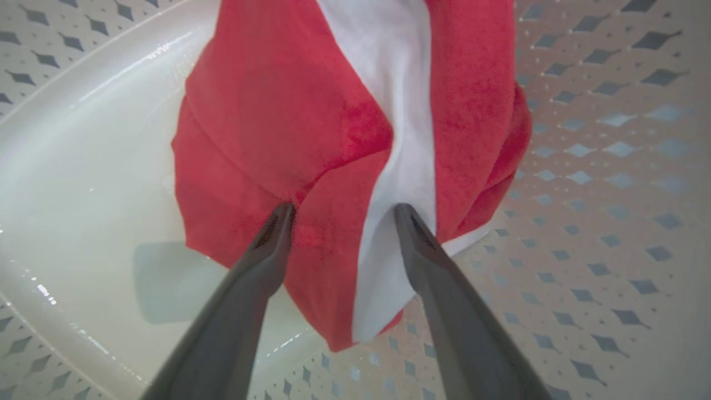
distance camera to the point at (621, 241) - 10 centimeters
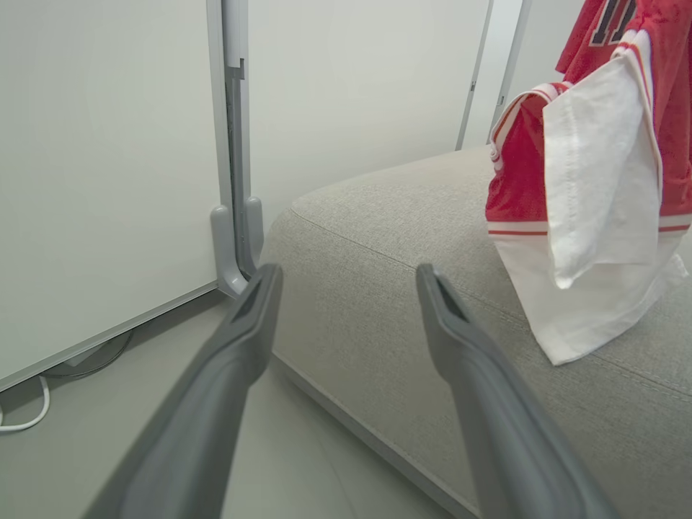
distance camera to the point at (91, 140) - 48 centimeters
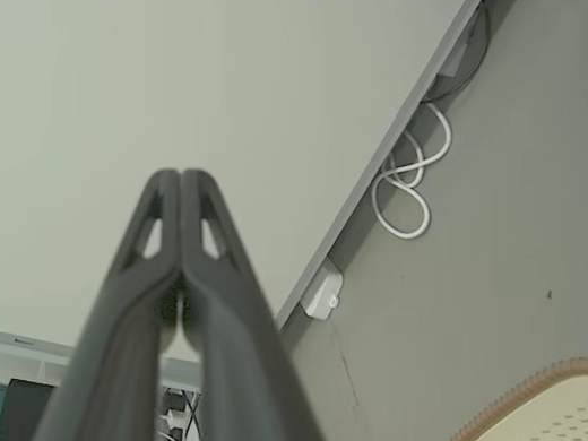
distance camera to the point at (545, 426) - 48 centimeters
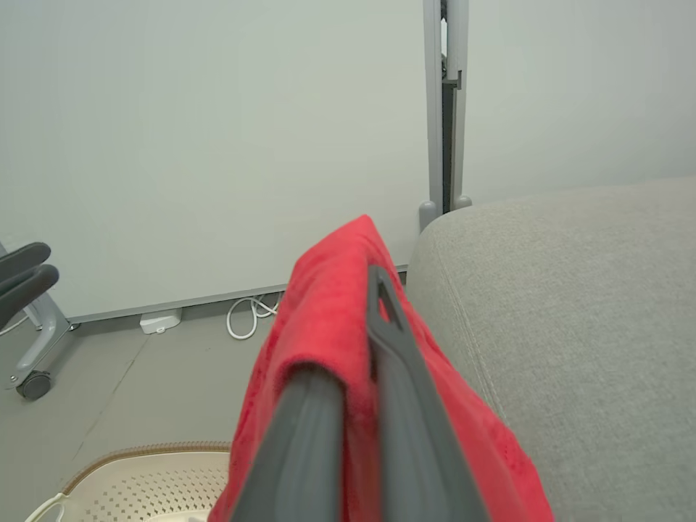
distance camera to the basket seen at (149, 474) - 49 centimeters
